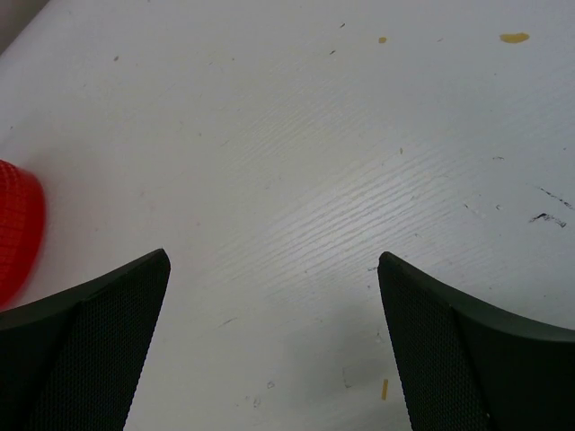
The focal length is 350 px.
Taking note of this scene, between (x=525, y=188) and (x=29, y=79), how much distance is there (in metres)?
0.572

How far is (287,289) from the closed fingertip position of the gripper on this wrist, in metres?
0.084

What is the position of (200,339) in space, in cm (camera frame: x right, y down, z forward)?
(-6.2, 8.5, 25.1)

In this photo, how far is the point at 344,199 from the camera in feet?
0.732

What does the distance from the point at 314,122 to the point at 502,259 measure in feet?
0.471

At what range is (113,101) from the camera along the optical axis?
1.190 ft

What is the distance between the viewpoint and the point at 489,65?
0.199 m

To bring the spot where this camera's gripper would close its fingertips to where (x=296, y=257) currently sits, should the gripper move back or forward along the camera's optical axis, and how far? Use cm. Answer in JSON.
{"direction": "forward", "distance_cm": 8.1}

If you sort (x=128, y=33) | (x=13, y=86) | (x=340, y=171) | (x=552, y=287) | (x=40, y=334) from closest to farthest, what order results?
(x=40, y=334) → (x=552, y=287) → (x=340, y=171) → (x=128, y=33) → (x=13, y=86)

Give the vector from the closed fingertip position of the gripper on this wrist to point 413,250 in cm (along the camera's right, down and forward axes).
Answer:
(7.7, 0.0, 4.8)

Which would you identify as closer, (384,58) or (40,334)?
(40,334)

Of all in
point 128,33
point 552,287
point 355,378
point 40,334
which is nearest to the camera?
point 40,334

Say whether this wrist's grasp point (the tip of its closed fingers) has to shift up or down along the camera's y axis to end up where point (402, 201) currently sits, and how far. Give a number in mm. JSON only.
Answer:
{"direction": "up", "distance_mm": 28}

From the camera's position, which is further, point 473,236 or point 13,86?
point 13,86

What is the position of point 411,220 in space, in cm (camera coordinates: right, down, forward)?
(7.1, 0.0, 20.2)

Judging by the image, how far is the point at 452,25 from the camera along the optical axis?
0.214 metres

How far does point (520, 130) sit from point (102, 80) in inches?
15.50

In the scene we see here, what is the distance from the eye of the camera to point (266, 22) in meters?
0.286

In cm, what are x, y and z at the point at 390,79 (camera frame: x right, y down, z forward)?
(6.6, -9.1, 22.5)

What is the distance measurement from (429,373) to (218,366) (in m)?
0.176

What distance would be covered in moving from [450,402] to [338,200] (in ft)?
0.497

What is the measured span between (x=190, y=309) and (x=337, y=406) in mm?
125

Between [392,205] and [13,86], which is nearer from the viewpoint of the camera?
[392,205]

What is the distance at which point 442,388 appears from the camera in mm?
89

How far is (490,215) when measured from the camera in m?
0.183

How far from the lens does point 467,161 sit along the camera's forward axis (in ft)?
0.637

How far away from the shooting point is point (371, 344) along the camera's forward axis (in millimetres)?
197
